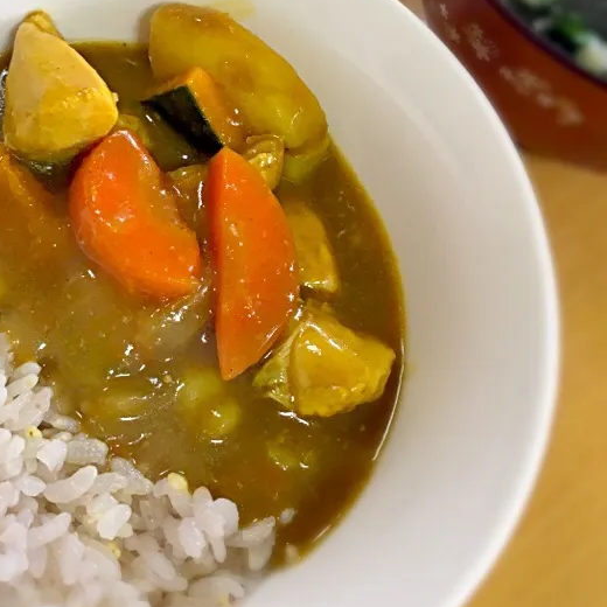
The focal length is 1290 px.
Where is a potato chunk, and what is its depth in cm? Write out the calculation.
Location: (53, 96)
Opposite edges: (32, 13), (68, 159)
Apparent size = √((68 - 32)² + (159 - 13)²) = 150 px
Actual size ≈ 3.3 cm
Depth = focal length × actual size / apparent size = 1290 × 3.3 / 150 = 28.4 cm
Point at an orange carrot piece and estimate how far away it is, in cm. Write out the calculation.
Location: (249, 263)
Opposite edges: (237, 153), (253, 363)
Apparent size = √((253 - 237)² + (363 - 153)²) = 211 px
Actual size ≈ 4.5 cm
Depth = focal length × actual size / apparent size = 1290 × 4.5 / 211 = 27.5 cm
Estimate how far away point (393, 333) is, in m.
0.28
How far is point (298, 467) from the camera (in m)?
0.27
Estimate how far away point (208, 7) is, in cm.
29.9
